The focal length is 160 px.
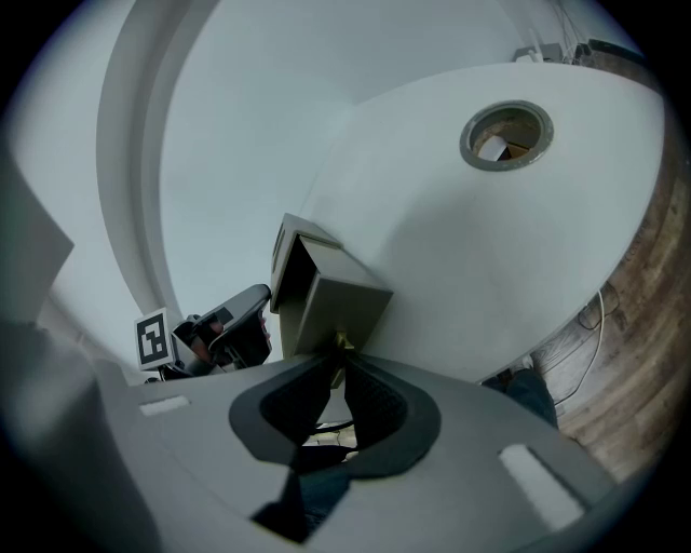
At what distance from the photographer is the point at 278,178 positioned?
465mm

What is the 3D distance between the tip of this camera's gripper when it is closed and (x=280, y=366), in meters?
0.04

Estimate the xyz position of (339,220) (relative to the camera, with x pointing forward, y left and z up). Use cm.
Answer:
(23.9, 0.6, 8.1)

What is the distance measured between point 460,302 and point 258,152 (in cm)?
59.3

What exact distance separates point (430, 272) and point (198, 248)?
2.734 ft

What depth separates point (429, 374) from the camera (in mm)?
69

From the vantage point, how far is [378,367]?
82mm

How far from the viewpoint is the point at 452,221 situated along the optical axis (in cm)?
8.9

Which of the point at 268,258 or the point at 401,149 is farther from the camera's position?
the point at 268,258

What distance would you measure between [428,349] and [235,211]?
0.66 metres

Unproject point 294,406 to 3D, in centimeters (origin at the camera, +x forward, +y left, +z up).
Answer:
(6.7, 2.5, -6.7)

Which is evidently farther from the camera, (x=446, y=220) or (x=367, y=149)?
(x=367, y=149)

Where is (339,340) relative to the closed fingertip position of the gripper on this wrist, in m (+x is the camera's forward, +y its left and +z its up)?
(0.004, -0.004, 0.006)

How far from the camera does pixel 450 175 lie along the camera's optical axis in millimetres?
92

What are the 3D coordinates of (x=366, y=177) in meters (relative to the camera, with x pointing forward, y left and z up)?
(0.196, -0.031, 0.128)

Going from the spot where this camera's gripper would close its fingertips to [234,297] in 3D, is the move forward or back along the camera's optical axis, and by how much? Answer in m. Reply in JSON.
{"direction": "forward", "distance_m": 0.069}

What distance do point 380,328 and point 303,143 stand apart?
1.781 feet

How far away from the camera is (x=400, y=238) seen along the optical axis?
0.13 metres

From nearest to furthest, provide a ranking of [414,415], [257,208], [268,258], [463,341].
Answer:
[414,415], [463,341], [257,208], [268,258]

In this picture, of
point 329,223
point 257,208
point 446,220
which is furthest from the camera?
point 257,208

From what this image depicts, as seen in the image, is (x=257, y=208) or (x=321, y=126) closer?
(x=321, y=126)

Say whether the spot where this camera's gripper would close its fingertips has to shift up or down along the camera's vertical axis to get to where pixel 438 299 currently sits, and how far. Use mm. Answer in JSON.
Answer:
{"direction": "up", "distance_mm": 37}

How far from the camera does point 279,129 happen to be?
1.186 ft

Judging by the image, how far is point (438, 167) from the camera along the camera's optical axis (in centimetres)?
10.1

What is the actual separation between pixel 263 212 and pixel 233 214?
0.12 m

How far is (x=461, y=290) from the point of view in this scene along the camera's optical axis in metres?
0.08
